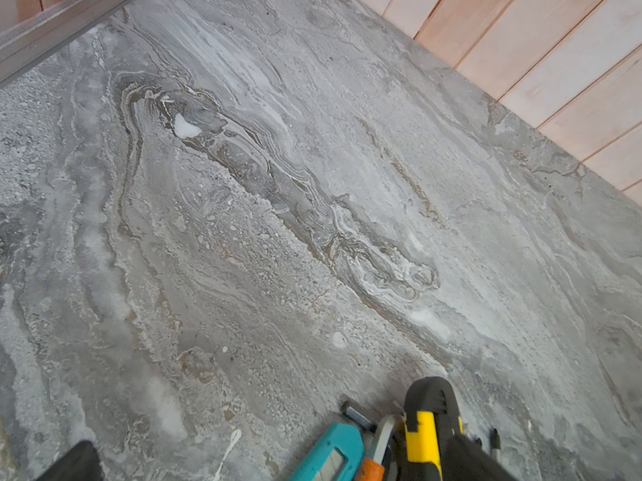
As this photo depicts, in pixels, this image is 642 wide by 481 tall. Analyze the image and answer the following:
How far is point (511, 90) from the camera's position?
50.4 cm

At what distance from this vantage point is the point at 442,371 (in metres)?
0.263

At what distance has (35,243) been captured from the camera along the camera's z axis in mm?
175

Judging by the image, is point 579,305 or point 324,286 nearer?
point 324,286

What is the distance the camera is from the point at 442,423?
0.686ft

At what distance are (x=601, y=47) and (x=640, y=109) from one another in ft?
0.299

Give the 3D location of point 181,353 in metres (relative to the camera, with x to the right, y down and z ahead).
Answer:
(-0.080, 0.060, 0.187)

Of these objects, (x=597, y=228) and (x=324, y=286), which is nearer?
(x=324, y=286)

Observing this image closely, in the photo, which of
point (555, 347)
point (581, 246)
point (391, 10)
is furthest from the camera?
point (391, 10)

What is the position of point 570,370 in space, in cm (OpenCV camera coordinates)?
(20.6, 10.3, 32.4)

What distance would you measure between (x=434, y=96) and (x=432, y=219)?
16.7 centimetres

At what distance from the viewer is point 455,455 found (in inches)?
3.58

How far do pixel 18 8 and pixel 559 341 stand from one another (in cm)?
53.5

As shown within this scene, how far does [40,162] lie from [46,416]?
14.0cm

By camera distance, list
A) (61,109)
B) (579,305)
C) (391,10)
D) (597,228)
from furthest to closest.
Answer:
(391,10) → (597,228) → (579,305) → (61,109)

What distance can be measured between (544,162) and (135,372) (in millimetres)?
486

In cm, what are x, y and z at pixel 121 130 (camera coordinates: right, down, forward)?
(-13.9, -7.2, 23.0)

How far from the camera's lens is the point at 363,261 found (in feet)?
0.902

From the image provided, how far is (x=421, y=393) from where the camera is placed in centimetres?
21.4

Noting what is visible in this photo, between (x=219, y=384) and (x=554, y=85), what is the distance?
20.45 inches

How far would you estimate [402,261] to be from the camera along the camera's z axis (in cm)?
29.3

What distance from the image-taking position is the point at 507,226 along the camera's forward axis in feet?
1.230

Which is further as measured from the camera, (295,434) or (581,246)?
(581,246)
